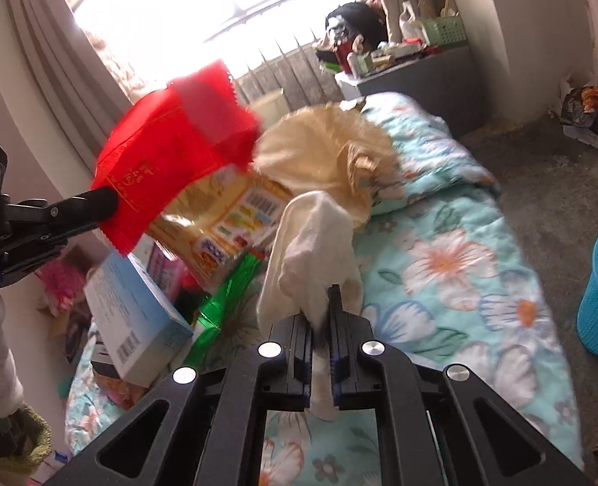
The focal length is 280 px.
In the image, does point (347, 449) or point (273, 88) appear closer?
point (347, 449)

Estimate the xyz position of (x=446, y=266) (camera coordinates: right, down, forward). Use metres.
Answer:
(0.103, 0.018, 0.173)

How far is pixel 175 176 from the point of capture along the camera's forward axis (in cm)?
14.2

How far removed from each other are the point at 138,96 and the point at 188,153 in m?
2.050

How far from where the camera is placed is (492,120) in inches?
39.36

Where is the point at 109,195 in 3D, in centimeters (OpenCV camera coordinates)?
(-10.4, -2.4, 12.3)

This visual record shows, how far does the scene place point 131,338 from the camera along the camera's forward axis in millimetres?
187

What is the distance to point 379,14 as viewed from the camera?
1095 mm

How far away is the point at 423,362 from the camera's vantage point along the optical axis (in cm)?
13.5

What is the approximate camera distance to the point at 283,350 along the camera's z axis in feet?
0.256

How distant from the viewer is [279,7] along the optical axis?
160.2 centimetres

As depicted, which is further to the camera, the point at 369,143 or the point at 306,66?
the point at 306,66

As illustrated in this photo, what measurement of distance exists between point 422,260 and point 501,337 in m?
0.084

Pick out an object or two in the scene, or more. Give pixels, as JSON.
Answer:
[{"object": "white cloth", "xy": [312, 243]}]

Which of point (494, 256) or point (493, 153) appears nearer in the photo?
point (494, 256)

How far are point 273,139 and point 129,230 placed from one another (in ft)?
0.558

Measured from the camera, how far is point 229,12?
1.603 m

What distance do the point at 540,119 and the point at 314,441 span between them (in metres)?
1.514
